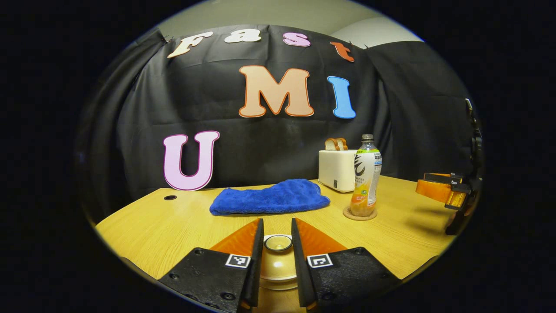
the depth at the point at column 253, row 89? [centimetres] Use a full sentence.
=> Along the camera's viewing axis, the point at column 253, row 89 is 54.9 cm out.
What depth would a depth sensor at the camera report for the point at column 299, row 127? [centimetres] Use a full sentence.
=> The distance between the lens and the point at column 299, row 127 is 62.3 cm.
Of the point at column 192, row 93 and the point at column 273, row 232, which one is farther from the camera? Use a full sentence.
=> Comparing the point at column 192, row 93 and the point at column 273, row 232, the more distant object is the point at column 192, row 93.
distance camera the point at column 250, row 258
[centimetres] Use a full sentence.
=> Seen from the camera, the point at column 250, row 258 lies at a depth of 6.9 cm.
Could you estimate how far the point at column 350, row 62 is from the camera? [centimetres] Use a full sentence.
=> Seen from the camera, the point at column 350, row 62 lies at a depth of 59.8 cm.
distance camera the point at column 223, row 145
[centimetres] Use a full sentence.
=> The distance between the lens and the point at column 223, row 145 is 57.1 cm.
